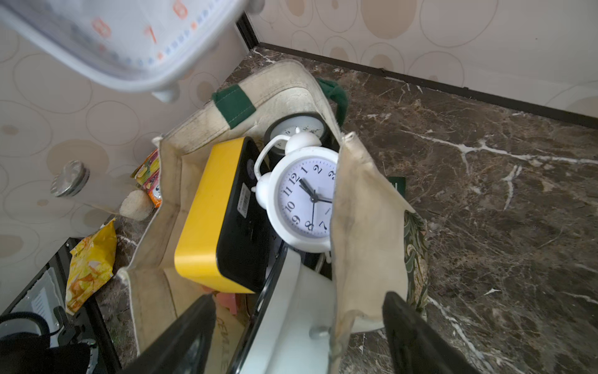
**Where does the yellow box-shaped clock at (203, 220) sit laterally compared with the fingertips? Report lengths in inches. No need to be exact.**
3 in left.

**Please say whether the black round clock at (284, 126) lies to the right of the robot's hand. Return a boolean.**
False

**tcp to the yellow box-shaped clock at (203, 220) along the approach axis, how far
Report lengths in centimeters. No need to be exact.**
9 cm.

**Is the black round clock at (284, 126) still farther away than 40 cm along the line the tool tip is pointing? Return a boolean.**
False

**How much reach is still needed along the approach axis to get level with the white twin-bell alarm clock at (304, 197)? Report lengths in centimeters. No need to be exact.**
10 cm.

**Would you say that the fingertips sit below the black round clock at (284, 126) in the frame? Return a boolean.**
True.

